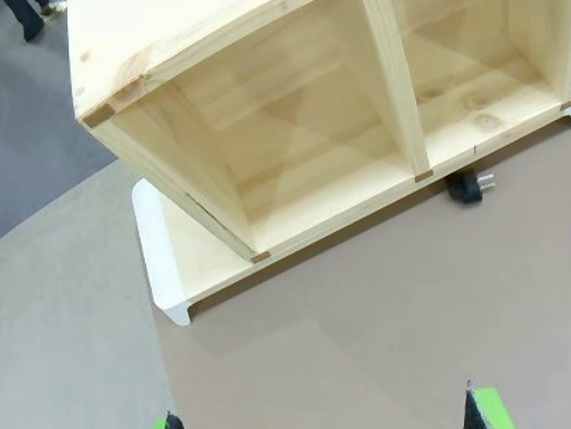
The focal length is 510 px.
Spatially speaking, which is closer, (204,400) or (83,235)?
(204,400)

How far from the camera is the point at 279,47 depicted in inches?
21.36

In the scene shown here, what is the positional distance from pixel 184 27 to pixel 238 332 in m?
0.371

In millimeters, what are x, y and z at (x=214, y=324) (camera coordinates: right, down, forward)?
(-84, 129, 587)

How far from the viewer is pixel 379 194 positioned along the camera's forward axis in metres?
0.512

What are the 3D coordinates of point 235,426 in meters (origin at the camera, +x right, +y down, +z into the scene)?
(-0.055, 0.233, 0.526)

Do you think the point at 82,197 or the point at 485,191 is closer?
the point at 485,191

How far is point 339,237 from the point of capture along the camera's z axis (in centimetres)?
57.8

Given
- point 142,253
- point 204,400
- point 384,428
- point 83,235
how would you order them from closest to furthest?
point 384,428 < point 204,400 < point 142,253 < point 83,235

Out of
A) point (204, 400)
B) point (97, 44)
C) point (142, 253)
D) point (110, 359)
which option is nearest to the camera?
point (97, 44)

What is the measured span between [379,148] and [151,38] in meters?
0.294

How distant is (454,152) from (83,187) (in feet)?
5.905

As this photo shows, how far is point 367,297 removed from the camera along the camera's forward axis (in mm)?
538

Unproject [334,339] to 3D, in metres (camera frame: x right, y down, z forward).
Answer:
(0.052, 0.133, 0.532)

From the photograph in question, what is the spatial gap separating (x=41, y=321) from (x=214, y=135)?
5.092 feet

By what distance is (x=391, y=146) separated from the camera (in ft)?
1.740

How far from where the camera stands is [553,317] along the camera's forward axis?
461mm

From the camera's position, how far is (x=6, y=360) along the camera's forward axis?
177.7 cm

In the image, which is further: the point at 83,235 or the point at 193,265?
the point at 83,235

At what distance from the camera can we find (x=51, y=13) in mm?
2803

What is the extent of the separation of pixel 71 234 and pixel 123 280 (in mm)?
377

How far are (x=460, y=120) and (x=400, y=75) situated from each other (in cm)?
16.5

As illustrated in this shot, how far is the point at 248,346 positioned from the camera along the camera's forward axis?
560 mm
